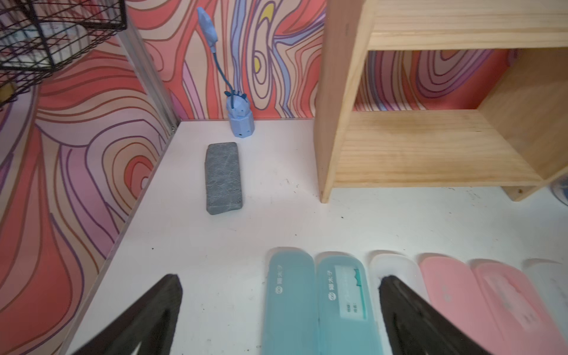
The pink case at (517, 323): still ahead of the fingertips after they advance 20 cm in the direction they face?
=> No
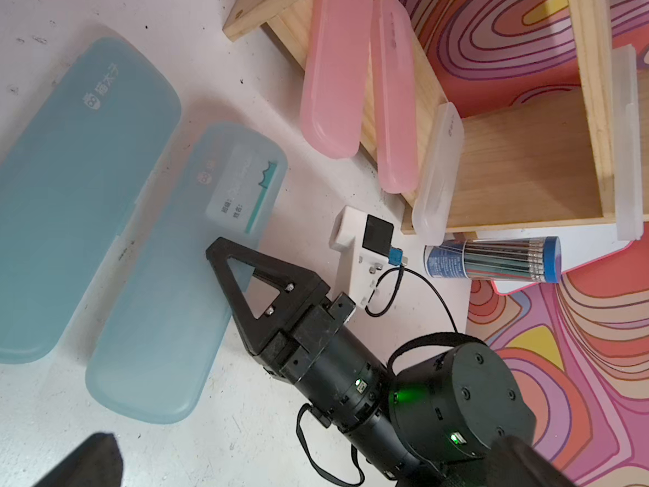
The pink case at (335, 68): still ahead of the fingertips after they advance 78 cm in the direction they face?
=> No
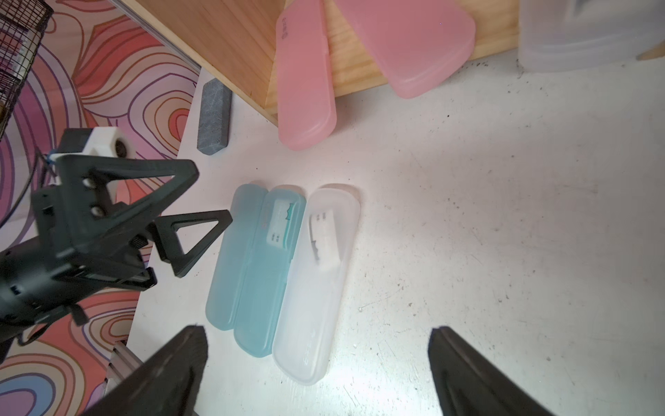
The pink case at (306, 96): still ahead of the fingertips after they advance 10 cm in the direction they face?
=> Yes
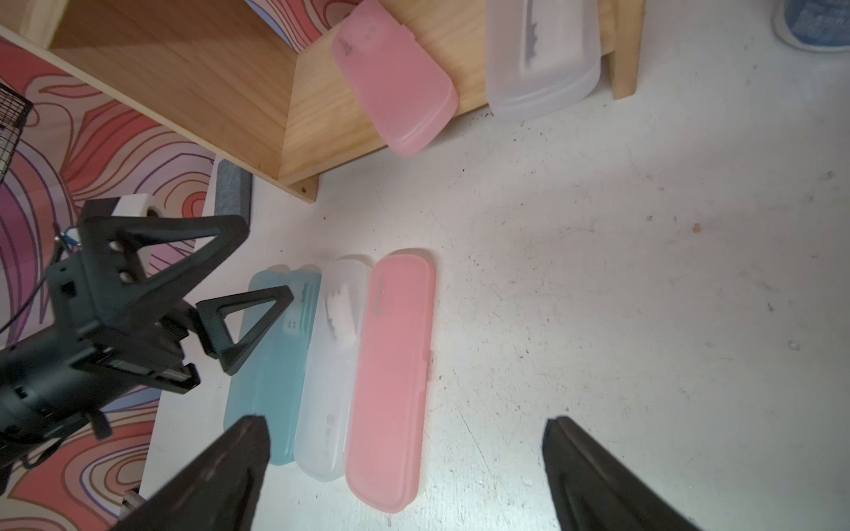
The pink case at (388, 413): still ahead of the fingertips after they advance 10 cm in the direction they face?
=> Yes
